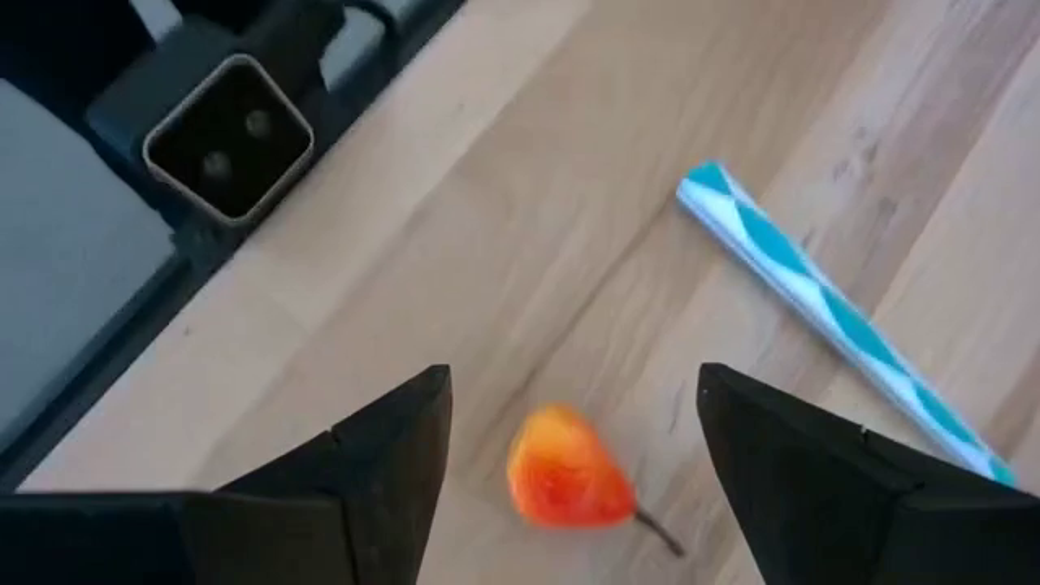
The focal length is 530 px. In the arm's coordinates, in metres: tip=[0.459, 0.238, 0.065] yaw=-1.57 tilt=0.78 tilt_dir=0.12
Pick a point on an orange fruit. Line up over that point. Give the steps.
Orange fruit: pixel (567, 472)
Going straight down, the gripper lands at: (575, 411)
Gap right in the picture: about -0.002 m
Gap up in the picture: about -0.015 m
Picture right, in the arm's axes = (cos(yaw), sin(yaw)) = (cos(-1.57), sin(-1.57)) = (0.001, -1.000)
Picture up, in the arm's axes = (-sin(yaw), cos(yaw)) = (1.000, 0.001)
Move = gap right * picture right + gap up * picture up = -0.002 * (0.001, -1.000) + (-0.015) * (1.000, 0.001) = (-0.015, 0.002) m
Goal = tip + move = (0.459, 0.238) + (-0.015, 0.002) = (0.444, 0.240) m
Distance to move = sqrt((-0.015)^2 + 0.002^2) = 0.015 m
Lined up before the move (within 0.02 m)? 0.015 < 0.02, so yes
